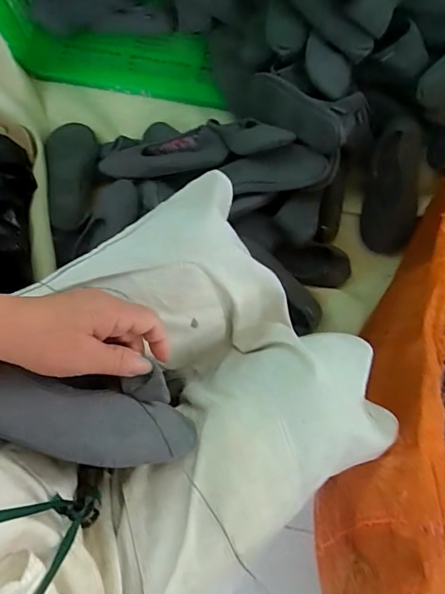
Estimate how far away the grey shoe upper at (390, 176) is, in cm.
82.9
